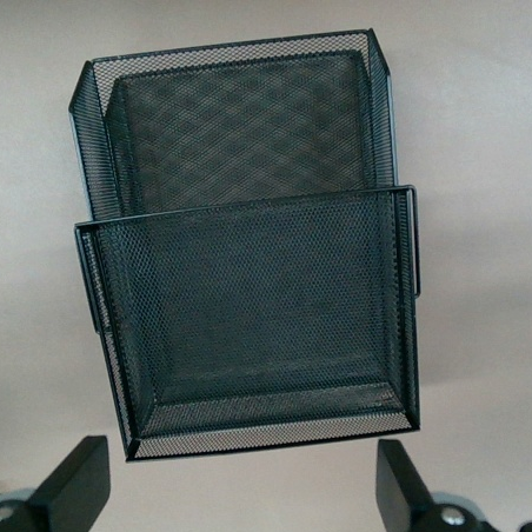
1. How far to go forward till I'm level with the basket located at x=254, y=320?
13.0 inches
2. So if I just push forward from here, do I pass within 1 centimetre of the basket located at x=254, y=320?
No
